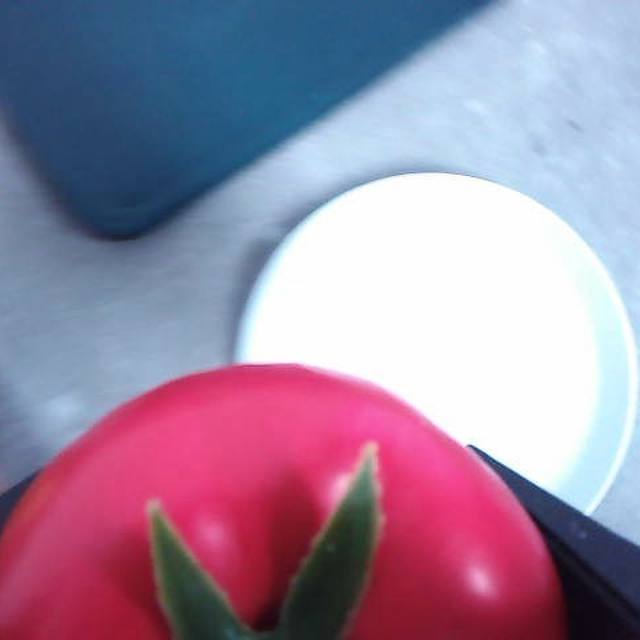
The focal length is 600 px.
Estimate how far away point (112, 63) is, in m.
0.301
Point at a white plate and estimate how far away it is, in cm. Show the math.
Pixel: (451, 320)
Opposite edges: (288, 238), (637, 389)
Span in pixels = sqrt((637 - 288)^2 + (389 - 238)^2) = 380 px
Real span ≈ 18.2 cm
Depth = focal length * real span / span in pixels = 600 * 18.2 / 380 = 28.7 cm
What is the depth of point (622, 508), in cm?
30.2
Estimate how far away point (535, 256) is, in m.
0.303
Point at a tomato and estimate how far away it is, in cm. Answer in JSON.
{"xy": [264, 512], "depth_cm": 7.5}
